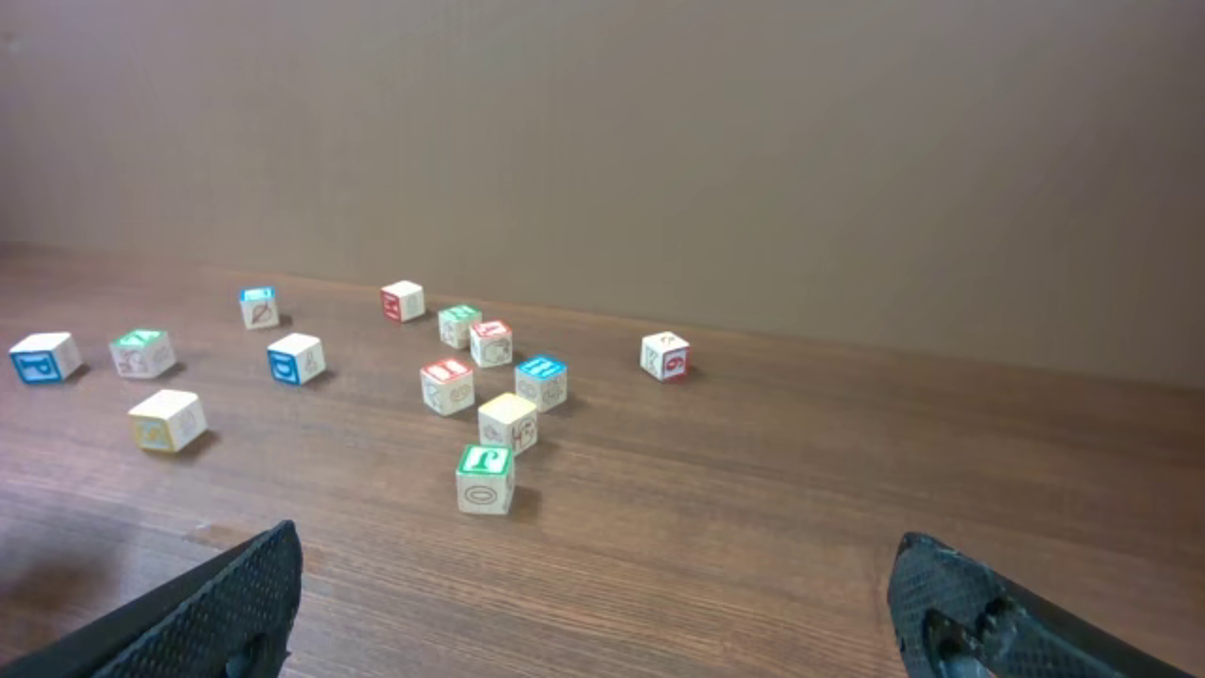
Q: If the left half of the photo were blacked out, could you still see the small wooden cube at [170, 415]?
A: No
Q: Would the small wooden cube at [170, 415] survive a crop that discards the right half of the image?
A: Yes
